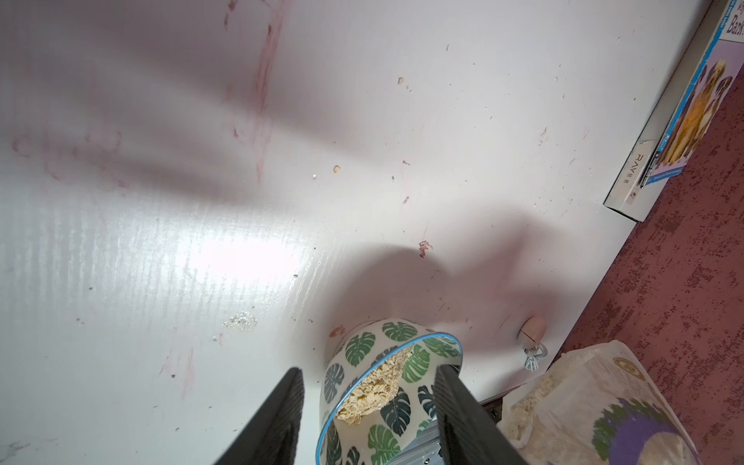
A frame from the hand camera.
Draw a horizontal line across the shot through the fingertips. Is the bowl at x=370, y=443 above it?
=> No.
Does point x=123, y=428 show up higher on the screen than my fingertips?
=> No.
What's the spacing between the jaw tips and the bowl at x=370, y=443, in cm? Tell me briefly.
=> The bowl at x=370, y=443 is 15.6cm away.
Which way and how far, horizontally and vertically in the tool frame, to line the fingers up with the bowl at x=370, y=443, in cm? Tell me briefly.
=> It's 0.1cm right and 14.7cm down.
